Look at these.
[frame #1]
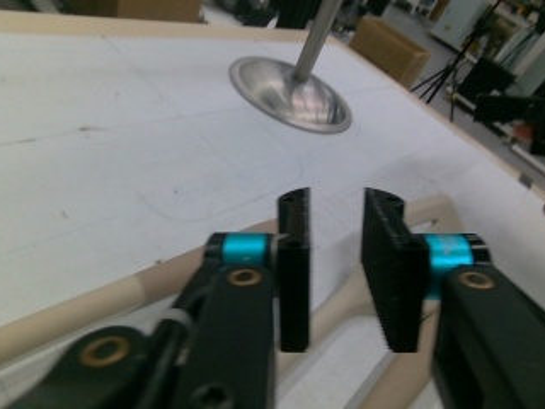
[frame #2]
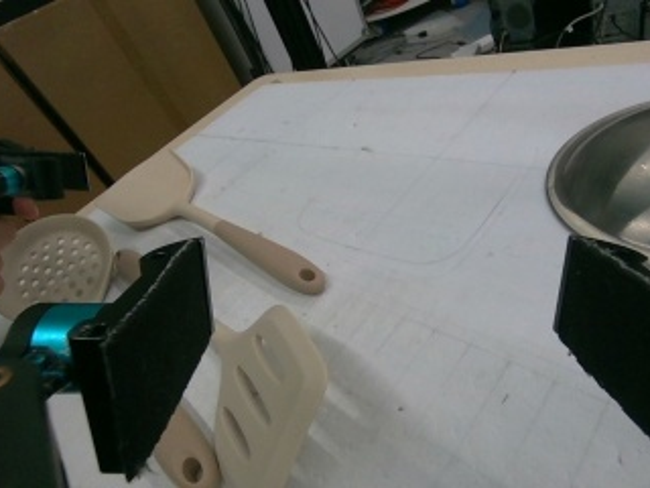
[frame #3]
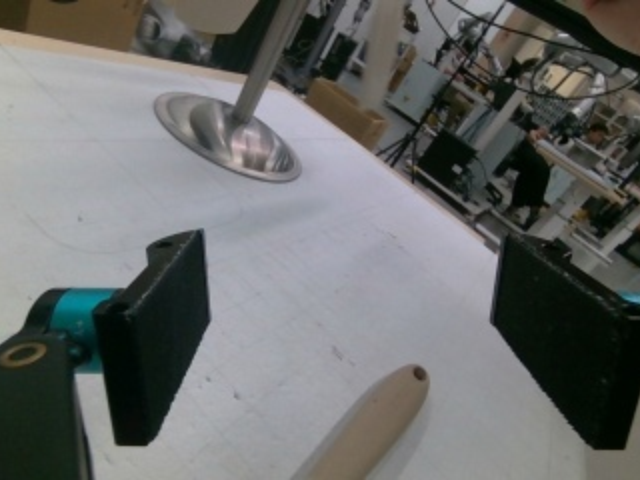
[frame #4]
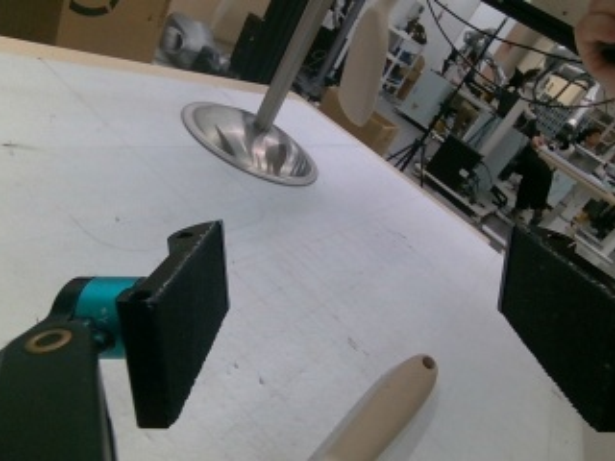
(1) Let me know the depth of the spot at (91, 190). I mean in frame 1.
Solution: 8.9 inches
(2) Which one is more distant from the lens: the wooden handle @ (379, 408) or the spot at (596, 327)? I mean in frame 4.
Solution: the wooden handle @ (379, 408)
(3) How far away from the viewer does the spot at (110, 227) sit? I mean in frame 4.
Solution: 9.2 inches
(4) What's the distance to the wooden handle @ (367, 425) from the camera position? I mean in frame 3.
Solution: 7.7 inches
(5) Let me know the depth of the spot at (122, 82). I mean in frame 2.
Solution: 69.3 inches
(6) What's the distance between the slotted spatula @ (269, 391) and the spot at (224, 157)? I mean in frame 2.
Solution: 14.6 inches
